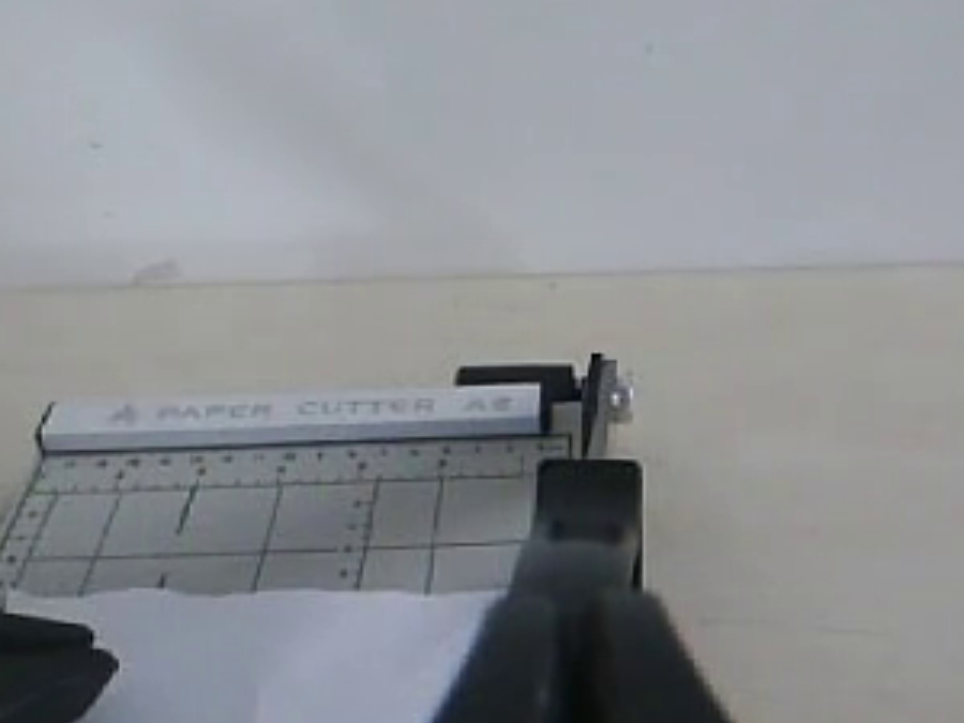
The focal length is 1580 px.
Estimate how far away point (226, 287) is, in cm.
66.1
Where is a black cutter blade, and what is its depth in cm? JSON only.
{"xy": [596, 419], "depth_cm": 50.8}
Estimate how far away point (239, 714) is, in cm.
41.4
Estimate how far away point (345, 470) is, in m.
0.497
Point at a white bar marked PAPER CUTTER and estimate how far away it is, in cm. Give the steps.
Pixel: (297, 416)
Edge pixels: (39, 428), (540, 410)
Size in the image = √((540 - 39)² + (428 - 410)²) = 501 px
Actual size ≈ 16.1 cm
Depth = focal length · actual size / size in the image = 1580 · 16.1 / 501 = 50.8 cm
